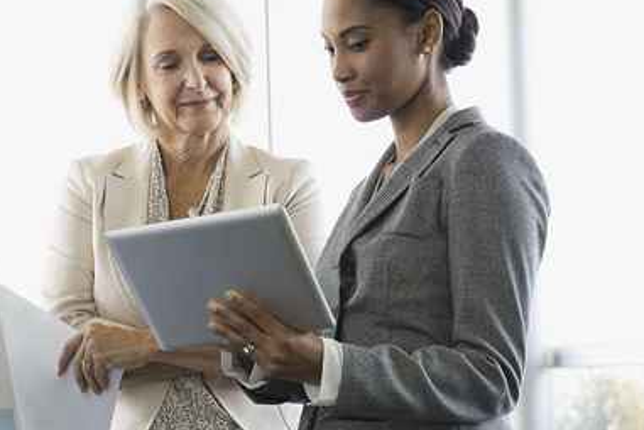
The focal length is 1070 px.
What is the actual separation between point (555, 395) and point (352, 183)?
1274mm

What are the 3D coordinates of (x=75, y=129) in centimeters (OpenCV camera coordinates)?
(-71, -25, 312)

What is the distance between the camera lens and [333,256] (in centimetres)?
143

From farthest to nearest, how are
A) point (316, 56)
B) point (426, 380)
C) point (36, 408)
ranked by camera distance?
point (316, 56) > point (36, 408) > point (426, 380)

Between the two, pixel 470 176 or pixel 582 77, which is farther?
pixel 582 77

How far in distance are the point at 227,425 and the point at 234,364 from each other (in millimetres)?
319

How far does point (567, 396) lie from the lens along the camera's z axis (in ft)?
14.3

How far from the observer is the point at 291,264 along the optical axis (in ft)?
4.17

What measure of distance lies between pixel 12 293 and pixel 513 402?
30.5 inches

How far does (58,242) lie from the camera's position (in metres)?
1.84

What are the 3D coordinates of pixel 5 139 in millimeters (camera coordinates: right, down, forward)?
(-865, -205, 2961)

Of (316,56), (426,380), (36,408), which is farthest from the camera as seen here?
(316,56)

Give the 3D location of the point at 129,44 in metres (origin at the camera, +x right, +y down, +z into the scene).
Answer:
(-0.34, -0.30, 1.91)

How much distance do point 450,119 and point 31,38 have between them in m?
1.95

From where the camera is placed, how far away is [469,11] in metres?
1.57

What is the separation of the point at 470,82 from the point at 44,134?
6.62ft

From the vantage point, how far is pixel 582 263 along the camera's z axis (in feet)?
13.9

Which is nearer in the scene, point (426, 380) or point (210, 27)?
point (426, 380)

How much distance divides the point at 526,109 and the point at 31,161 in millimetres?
2242

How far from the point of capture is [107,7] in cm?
328

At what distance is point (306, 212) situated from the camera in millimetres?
1823

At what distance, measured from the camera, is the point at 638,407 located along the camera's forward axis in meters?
4.00

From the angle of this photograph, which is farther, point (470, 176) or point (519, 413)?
point (519, 413)
